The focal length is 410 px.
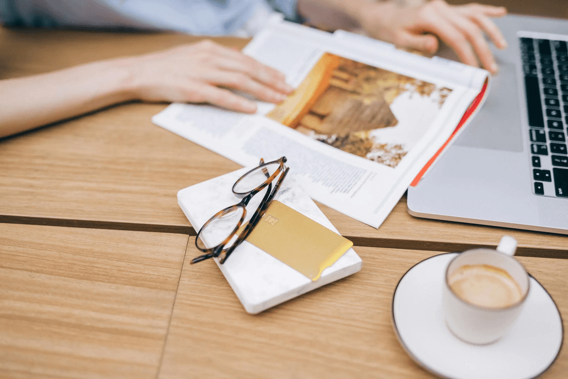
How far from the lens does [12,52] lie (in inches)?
34.0

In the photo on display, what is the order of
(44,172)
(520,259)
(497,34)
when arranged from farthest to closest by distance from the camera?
(497,34) → (44,172) → (520,259)

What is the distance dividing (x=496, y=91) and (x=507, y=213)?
30 cm

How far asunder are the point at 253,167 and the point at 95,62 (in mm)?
386

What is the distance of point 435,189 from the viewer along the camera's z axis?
550mm

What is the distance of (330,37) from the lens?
32.0 inches

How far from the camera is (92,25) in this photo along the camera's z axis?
3.08 feet

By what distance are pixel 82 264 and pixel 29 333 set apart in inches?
3.6

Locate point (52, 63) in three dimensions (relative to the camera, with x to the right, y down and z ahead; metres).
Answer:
(-0.47, -0.26, 0.83)

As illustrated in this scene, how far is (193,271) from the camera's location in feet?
1.59

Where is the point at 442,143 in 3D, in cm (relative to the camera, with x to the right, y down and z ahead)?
(24, -7, 61)

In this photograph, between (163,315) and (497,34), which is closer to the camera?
(163,315)

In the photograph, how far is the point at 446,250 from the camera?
20.0 inches

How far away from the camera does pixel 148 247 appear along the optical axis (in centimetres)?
51

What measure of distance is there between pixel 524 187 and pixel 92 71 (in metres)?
0.71

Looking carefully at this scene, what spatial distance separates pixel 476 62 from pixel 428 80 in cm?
12

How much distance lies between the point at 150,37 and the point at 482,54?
69 centimetres

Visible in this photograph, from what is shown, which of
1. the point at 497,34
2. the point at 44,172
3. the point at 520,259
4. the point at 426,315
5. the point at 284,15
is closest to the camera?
the point at 426,315

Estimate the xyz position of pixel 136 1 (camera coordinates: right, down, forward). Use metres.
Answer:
(-0.33, -0.42, 0.91)

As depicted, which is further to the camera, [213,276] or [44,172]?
[44,172]

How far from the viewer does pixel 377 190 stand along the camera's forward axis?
1.86 ft

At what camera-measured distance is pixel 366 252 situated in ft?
1.65

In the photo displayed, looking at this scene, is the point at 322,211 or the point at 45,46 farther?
the point at 45,46
